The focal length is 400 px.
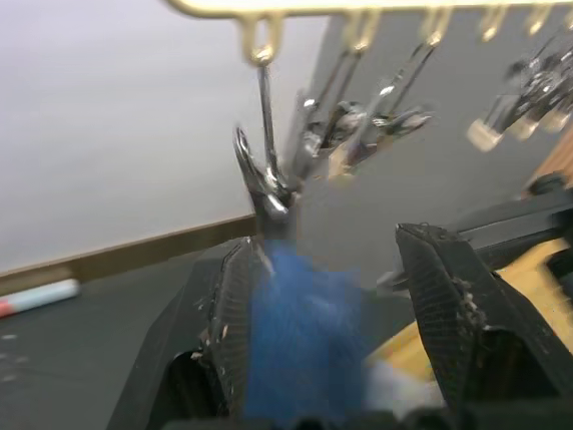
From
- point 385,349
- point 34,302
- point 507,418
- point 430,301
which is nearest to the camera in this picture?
point 507,418

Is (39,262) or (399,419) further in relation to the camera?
(39,262)

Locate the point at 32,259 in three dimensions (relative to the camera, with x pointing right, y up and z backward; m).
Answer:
(-0.576, -0.100, -0.906)

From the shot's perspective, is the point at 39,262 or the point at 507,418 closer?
the point at 507,418

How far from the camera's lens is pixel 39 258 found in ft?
3.003

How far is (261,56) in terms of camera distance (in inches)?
8.17

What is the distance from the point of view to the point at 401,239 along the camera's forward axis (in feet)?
0.322

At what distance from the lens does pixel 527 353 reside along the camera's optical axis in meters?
0.060

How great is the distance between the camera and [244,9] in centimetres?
17.1

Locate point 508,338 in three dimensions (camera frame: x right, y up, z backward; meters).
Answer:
(0.037, -0.020, -0.063)

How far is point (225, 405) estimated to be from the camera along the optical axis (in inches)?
2.63

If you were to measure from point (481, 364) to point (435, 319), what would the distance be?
13 mm

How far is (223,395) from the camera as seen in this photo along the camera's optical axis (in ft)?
0.219

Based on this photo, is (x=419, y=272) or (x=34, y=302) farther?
(x=34, y=302)

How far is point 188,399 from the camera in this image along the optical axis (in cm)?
6.5

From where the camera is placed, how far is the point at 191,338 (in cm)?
6.6

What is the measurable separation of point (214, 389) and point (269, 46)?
0.616 ft

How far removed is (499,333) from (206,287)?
5.3 cm

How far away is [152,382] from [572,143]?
55.4cm

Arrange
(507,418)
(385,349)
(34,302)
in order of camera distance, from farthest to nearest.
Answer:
1. (34,302)
2. (385,349)
3. (507,418)

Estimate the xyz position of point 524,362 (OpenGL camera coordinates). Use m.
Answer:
(0.038, -0.024, -0.061)

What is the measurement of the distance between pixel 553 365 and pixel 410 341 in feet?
1.026

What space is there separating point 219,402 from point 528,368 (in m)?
0.051
